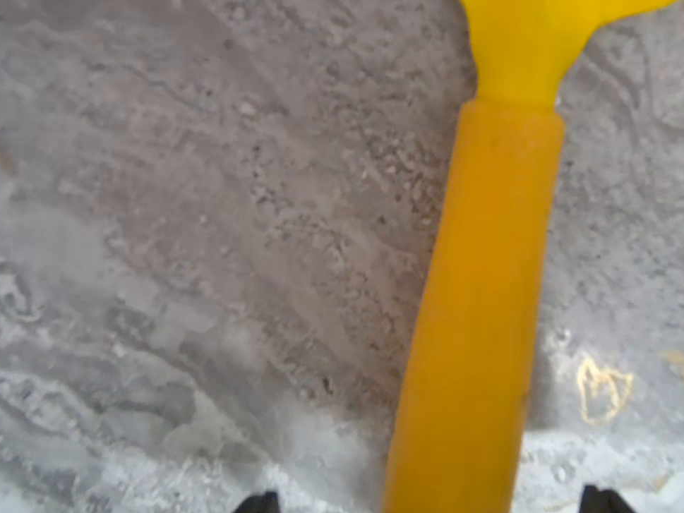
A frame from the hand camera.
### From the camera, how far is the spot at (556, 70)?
6.7 cm

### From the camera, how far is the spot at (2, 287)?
10.1 cm

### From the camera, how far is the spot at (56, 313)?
10.2 cm

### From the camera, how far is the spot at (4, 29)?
8.4 cm

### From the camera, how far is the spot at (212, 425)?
10.8 cm

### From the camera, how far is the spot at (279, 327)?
9.8 cm

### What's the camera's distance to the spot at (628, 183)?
8.1 cm

